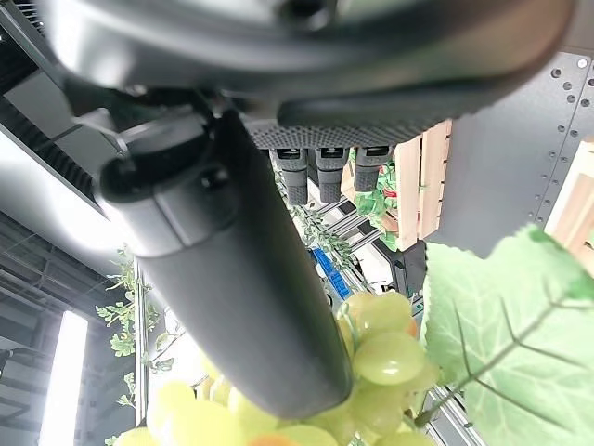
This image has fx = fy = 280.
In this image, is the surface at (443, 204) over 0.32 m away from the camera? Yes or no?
Yes.
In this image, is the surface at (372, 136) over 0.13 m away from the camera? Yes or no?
No.
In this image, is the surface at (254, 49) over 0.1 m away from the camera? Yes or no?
No.
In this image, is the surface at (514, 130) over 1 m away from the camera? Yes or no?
No.
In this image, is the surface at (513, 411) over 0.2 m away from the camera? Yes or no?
No.
